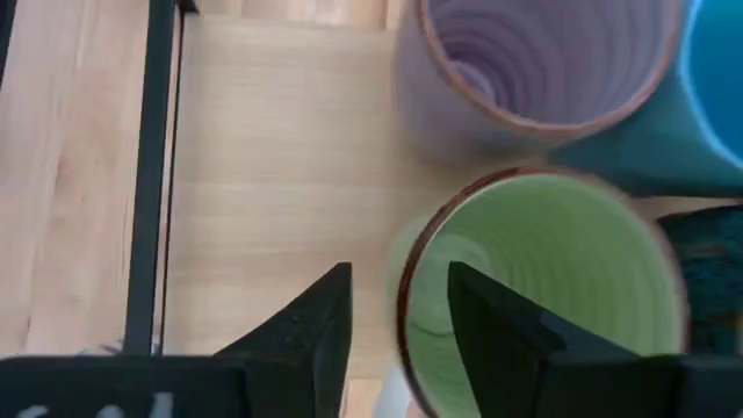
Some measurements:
Query: Which way should the lavender mug at (523, 73) be pushed to move it toward the nearest side edge of the photo, left or right?
Result: right
Query: Would it be wrong to say the gripper is to the right of the lavender mug at (523, 73) in the wrist camera image?
Result: yes
